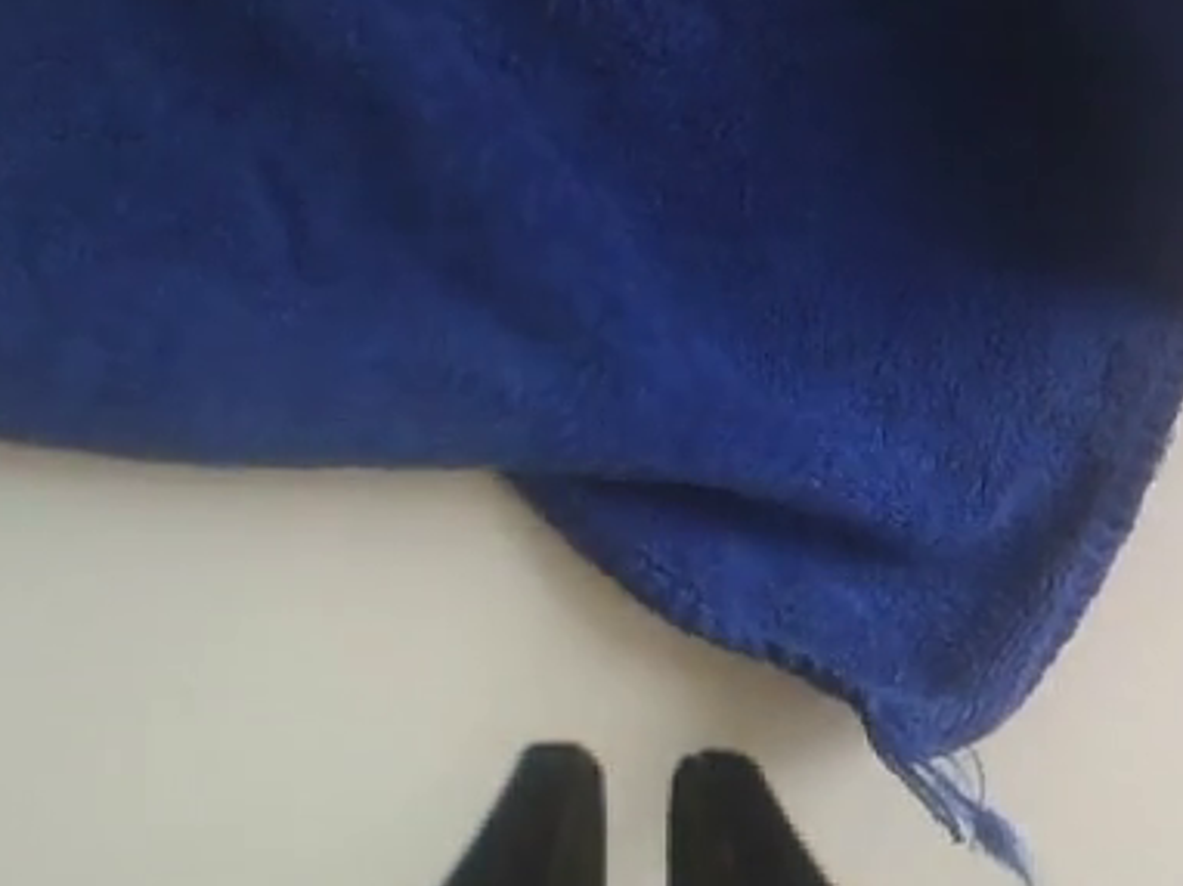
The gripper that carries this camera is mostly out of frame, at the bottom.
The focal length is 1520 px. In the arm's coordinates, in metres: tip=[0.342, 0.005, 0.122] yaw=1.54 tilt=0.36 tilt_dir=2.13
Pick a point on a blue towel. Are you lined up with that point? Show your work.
Blue towel: pixel (775, 171)
Where the gripper would land: (389, 547)
Offset right in the picture ≈ 0.062 m
Offset up in the picture ≈ 0.058 m
Picture right, in the arm's axes = (cos(yaw), sin(yaw)) = (cos(1.54), sin(1.54)) = (0.031, 1.000)
Picture up, in the arm's axes = (-sin(yaw), cos(yaw)) = (-1.000, 0.031)
Move = offset right * picture right + offset up * picture up = 0.062 * (0.031, 1.000) + 0.058 * (-1.000, 0.031) = (-0.056, 0.064) m
Target = tip + move = (0.342, 0.005) + (-0.056, 0.064) = (0.286, 0.069) m
Length of the move = sqrt((-0.056)^2 + 0.064^2) = 0.085 m
Lined up (within 0.02 m)? 0.085 >= 0.02, so no
